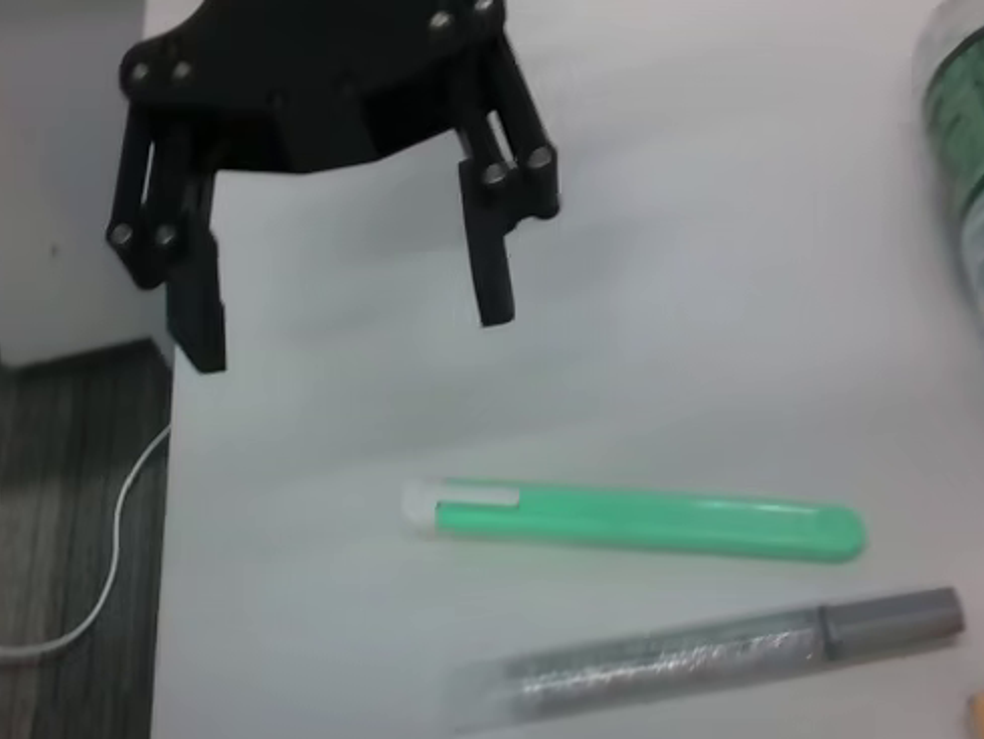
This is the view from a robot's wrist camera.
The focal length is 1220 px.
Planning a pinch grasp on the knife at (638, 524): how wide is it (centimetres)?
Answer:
1.7 centimetres
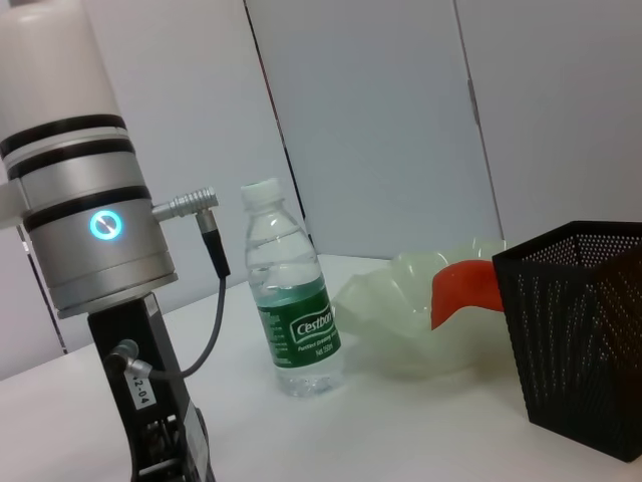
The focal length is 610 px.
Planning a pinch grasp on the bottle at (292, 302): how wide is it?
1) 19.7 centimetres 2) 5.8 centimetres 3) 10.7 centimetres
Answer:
2
